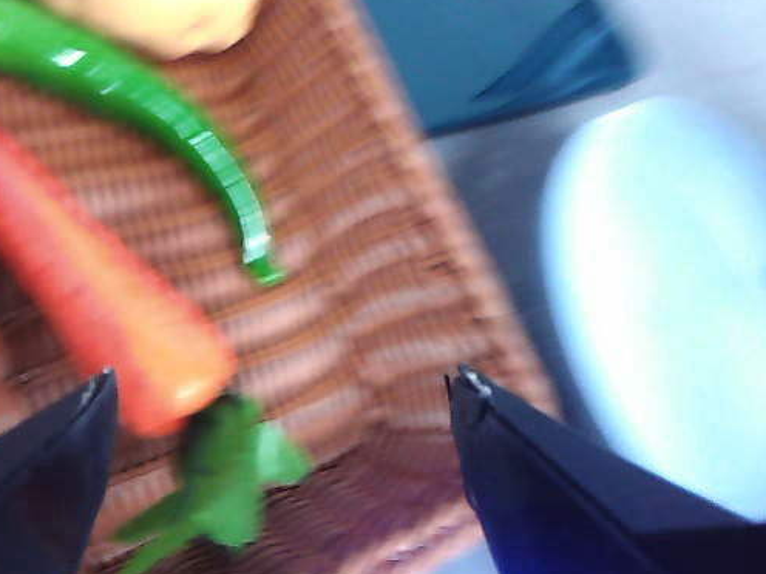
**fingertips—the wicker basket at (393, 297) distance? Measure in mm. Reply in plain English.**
The wicker basket is located 165 mm from the end effector's fingertips.

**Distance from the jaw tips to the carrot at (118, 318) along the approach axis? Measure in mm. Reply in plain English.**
The carrot lies ahead of the gripper tips, along the gripper axis, by 97 mm.

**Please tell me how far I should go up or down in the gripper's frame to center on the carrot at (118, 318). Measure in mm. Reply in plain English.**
In gripper coordinates, the vertical correction needed to align with the carrot at (118, 318) is 28 mm down.

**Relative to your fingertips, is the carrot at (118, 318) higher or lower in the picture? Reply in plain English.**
In the picture, the carrot at (118, 318) appears higher than the fingertips.

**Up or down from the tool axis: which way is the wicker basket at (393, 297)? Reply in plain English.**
For pointing at the wicker basket at (393, 297), the required vertical shift in gripper coordinates is down.

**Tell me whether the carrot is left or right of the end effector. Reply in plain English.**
Aligning the TCP with the carrot requires a shift to the left.

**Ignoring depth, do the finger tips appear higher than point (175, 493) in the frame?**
Yes.

